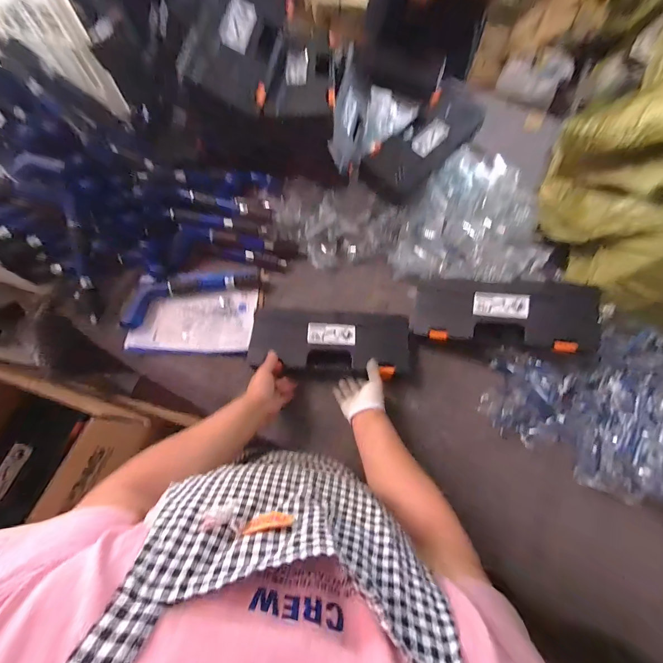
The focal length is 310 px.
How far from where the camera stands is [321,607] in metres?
0.216

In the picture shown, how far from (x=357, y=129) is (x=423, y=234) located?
33.7 cm

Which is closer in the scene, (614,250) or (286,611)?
(286,611)

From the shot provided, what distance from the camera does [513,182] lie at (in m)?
0.817

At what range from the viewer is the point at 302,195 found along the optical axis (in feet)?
2.591

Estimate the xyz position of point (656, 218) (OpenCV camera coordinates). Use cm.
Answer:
(57.4, -20.0, 55.3)

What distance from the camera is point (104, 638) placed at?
16.7cm

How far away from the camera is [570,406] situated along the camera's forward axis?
2.012ft

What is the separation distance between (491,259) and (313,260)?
42.5cm

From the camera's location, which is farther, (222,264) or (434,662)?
(222,264)

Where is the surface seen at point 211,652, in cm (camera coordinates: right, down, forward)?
(-6.6, 17.6, 17.2)

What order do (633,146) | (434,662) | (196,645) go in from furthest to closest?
(633,146), (434,662), (196,645)

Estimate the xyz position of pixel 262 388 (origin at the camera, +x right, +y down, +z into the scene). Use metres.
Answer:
(-0.126, 0.104, 0.568)

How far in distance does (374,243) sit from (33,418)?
907 millimetres

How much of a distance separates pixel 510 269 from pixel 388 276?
0.286m

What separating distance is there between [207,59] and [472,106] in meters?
0.595

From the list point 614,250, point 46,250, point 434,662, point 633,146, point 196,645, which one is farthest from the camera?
point 46,250

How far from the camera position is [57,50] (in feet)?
2.300

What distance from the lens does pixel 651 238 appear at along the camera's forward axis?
56.1 centimetres

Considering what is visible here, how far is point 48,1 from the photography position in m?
0.612

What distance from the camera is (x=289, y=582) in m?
0.230

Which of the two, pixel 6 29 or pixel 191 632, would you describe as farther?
pixel 6 29

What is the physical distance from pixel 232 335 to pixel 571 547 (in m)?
0.862
